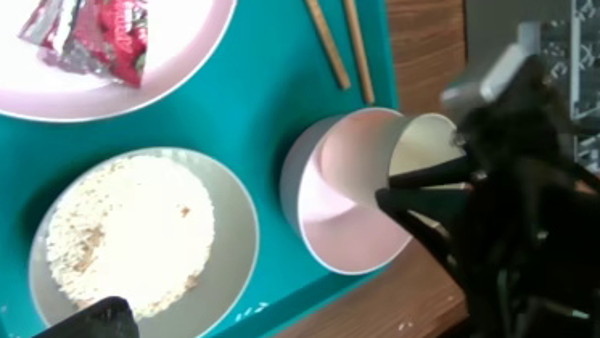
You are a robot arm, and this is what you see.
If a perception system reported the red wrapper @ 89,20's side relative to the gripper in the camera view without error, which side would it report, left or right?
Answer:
Left.
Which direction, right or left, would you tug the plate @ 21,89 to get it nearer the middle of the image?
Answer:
Right.
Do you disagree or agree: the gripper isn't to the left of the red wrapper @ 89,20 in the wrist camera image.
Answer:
Agree.
